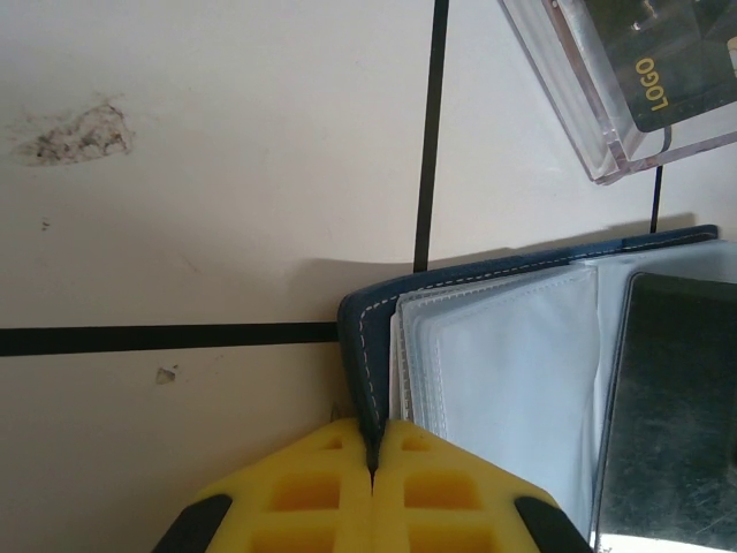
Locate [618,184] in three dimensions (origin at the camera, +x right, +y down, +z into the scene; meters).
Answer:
(0.078, -0.029, 0.140)

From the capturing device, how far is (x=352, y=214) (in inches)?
3.58

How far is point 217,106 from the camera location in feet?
0.247

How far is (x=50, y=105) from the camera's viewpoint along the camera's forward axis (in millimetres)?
63

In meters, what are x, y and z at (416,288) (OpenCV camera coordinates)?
(0.010, 0.002, 0.093)

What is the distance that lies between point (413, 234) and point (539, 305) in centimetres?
3.7

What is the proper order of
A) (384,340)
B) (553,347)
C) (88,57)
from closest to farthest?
1. (88,57)
2. (384,340)
3. (553,347)

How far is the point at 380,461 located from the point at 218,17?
0.077m

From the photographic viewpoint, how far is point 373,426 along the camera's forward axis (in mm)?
84

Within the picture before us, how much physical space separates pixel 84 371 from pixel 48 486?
18 mm

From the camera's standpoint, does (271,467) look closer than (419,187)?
Yes

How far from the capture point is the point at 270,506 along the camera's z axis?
0.214 feet

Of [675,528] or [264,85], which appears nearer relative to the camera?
[264,85]

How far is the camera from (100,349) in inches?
2.73

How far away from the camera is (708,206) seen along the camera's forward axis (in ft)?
0.572

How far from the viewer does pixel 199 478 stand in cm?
7.9

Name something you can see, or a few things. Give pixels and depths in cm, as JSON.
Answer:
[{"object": "dark glossy rectangle", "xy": [674, 403], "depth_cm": 13.1}]

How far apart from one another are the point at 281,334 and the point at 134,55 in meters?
0.051
